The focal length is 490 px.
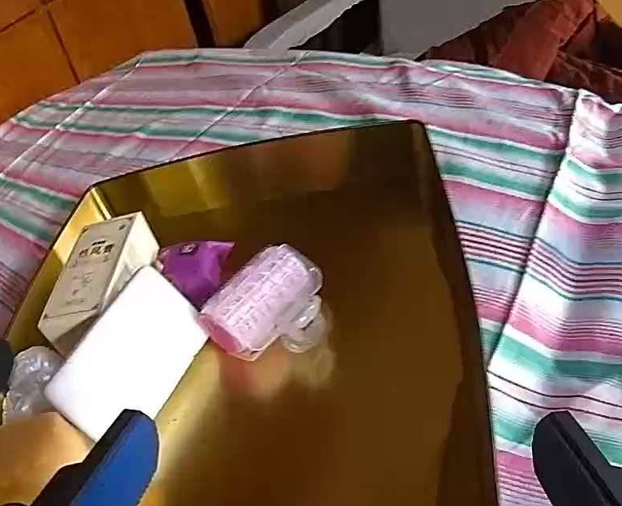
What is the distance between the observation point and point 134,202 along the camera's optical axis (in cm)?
39.5

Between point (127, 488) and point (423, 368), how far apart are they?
19.4 cm

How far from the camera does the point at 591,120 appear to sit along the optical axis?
1.252 ft

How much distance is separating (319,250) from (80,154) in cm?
37.5

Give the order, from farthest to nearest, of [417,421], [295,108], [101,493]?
[295,108] > [417,421] > [101,493]

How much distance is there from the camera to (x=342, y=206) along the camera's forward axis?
0.360 m

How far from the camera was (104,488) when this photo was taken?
0.273ft

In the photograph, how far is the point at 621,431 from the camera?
0.641 feet

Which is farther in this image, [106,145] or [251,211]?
[106,145]

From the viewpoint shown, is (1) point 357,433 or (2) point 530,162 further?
(2) point 530,162

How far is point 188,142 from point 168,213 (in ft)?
0.384

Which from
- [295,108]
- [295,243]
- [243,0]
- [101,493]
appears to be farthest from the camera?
[243,0]

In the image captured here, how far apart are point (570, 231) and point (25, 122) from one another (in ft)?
2.541

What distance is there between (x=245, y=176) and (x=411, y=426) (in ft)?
0.749

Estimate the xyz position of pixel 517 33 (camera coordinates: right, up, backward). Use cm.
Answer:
(25.0, 27.3, -52.5)

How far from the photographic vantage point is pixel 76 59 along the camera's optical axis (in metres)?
0.891

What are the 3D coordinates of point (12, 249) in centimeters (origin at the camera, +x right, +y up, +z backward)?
(-30.5, 0.5, -43.5)

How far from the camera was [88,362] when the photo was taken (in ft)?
0.776

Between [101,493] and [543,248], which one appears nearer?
[101,493]

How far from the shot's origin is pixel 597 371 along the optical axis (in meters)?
0.222

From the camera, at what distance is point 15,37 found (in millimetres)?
759

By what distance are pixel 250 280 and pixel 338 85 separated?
29.9cm

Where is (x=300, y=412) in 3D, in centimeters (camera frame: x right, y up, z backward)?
(-0.6, -8.3, -24.8)
